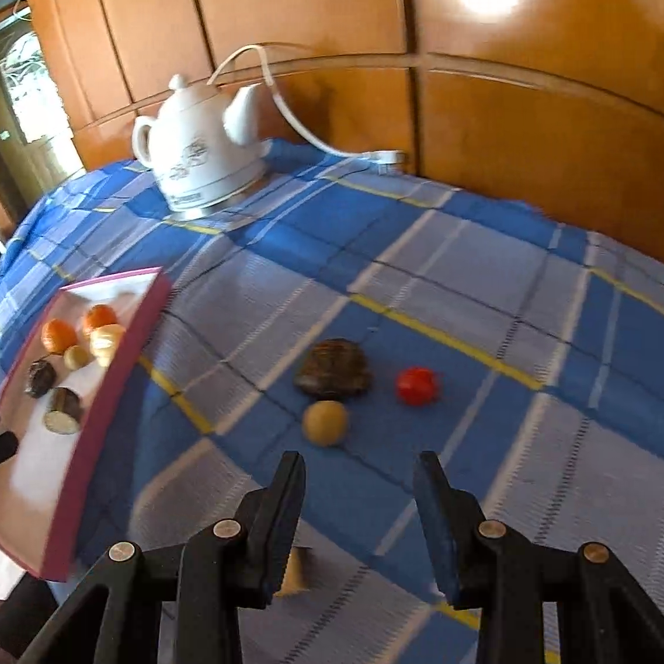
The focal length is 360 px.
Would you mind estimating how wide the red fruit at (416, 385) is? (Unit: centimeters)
Around 2.7 centimeters across.
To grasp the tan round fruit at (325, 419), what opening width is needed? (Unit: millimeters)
29 millimeters
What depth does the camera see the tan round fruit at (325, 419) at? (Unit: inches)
Depth: 8.4 inches.
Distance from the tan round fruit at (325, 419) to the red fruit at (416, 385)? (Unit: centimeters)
They're about 6.1 centimeters apart.
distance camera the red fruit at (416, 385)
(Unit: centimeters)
22.4 centimeters.
